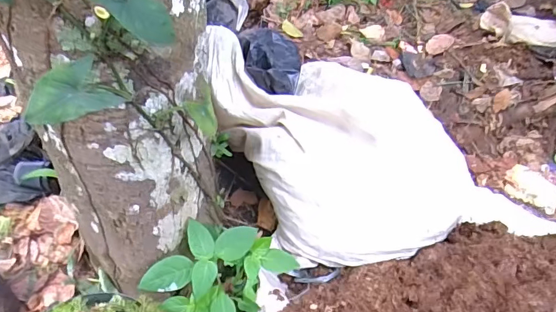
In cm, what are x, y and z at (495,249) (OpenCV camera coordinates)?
(40.0, 17.2, 77.5)

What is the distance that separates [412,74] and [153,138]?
1.086m

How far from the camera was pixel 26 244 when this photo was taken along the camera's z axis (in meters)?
0.945

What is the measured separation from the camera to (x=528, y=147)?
1.248 meters

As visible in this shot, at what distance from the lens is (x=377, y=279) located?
0.767m

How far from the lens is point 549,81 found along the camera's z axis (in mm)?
1316

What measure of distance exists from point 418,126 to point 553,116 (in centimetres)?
71.9

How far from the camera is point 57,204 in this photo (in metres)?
0.986

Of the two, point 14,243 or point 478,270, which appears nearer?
point 478,270

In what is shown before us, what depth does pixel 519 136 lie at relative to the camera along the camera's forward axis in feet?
4.193

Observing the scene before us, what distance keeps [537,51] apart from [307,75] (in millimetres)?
928

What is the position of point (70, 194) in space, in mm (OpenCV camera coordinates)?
(-364, 67, 743)

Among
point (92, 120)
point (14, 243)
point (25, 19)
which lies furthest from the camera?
point (14, 243)

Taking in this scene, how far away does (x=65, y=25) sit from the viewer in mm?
486

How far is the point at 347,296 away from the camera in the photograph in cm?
76.1

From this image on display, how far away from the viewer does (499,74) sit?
1.383 meters

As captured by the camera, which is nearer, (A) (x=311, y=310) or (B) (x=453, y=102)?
(A) (x=311, y=310)

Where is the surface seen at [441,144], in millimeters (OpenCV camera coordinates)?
(307, -21, 795)

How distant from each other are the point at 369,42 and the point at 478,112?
18.42 inches

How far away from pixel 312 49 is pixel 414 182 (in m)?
0.832

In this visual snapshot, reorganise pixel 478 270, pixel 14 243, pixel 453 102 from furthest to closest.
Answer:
1. pixel 453 102
2. pixel 14 243
3. pixel 478 270

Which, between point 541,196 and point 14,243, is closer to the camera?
point 14,243
